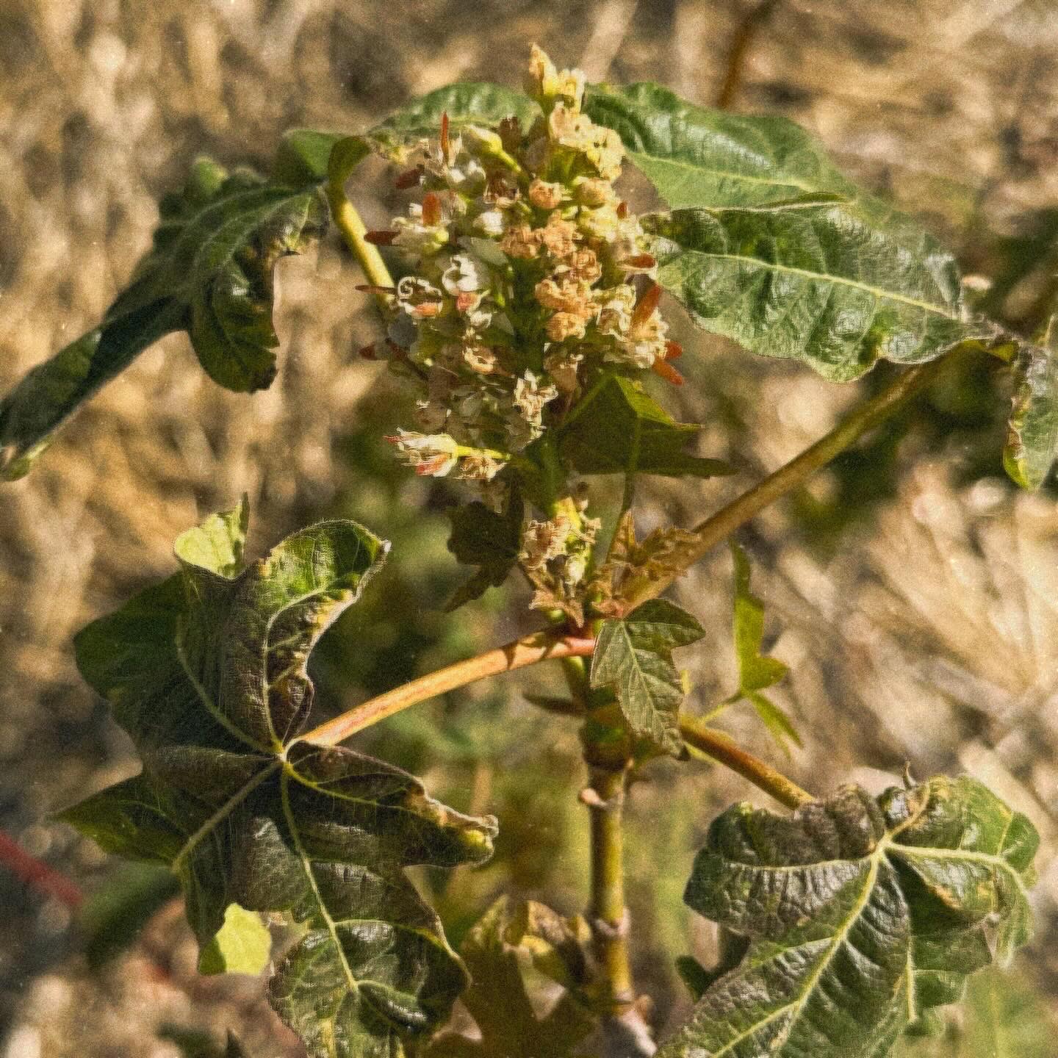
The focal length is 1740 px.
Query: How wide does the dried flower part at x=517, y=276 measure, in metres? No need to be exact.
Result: 0.06 meters
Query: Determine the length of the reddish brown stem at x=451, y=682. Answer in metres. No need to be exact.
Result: 0.07 meters
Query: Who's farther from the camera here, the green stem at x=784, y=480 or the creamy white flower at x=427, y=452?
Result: the green stem
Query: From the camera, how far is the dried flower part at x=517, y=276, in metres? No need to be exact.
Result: 0.36 meters
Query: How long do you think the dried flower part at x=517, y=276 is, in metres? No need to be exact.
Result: 0.09 meters
